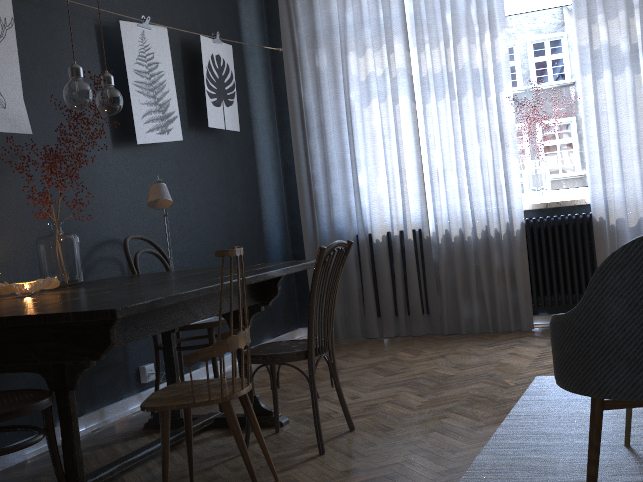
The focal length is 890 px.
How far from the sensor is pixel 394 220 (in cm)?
615

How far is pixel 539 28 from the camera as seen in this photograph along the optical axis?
6.04 meters

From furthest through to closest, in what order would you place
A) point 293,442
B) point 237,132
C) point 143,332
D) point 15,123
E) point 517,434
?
1. point 237,132
2. point 15,123
3. point 293,442
4. point 517,434
5. point 143,332

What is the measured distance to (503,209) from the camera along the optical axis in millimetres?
5822

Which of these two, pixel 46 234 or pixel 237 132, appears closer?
pixel 46 234

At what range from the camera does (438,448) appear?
132 inches

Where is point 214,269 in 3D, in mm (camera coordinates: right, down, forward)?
(-493, 132, 4125)

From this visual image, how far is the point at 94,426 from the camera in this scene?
437cm

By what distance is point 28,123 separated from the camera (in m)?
4.01

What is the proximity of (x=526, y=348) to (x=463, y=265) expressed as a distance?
0.94m

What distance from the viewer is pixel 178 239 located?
5.27 m

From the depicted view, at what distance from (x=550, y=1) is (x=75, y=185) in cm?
345

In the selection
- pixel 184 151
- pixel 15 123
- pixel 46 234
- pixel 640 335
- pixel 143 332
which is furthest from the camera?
pixel 184 151

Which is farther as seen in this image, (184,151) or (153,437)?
(184,151)

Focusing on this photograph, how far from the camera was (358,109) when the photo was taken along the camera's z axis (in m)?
6.22

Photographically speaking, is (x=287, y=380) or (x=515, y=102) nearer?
(x=287, y=380)

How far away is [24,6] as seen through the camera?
13.8ft

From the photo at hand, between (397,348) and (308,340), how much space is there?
7.61ft

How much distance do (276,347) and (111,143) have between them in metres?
1.70

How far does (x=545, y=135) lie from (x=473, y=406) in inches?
102

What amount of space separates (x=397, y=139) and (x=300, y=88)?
82cm

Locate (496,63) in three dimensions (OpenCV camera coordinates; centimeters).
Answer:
(114, -116, 575)

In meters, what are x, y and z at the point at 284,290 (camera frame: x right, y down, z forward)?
(-0.27, 0.36, 6.52)
